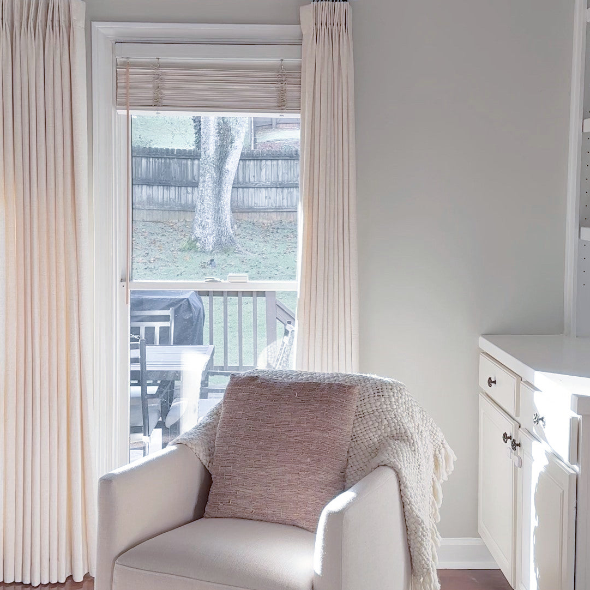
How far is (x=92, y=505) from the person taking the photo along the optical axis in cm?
281

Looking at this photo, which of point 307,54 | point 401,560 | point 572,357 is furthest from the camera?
point 307,54

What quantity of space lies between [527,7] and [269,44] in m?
1.00

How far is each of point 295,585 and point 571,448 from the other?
76 cm

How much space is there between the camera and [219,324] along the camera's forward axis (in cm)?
296

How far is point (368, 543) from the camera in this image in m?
1.75

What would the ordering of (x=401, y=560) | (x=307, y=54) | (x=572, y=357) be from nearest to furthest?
(x=401, y=560) → (x=572, y=357) → (x=307, y=54)

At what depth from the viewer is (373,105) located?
284 cm

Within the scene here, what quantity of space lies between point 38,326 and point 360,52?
1.63m

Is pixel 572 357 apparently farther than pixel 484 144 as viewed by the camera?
No

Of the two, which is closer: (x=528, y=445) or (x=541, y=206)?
(x=528, y=445)

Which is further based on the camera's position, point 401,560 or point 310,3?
point 310,3

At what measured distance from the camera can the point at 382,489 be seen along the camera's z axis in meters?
1.85

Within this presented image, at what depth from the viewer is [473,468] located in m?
2.92

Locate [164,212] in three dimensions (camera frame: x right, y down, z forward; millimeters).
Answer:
(-528, -334, 2930)

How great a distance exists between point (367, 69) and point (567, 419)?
5.25 ft

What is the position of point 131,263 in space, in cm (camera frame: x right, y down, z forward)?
(-66, -13, 292)

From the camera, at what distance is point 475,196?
9.37 ft

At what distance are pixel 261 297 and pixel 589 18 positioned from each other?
5.36 feet

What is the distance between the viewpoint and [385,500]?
186 centimetres

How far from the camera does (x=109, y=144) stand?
2881mm

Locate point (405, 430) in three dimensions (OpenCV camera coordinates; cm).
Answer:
(32, 40, 212)

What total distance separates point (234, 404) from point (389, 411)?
0.47m
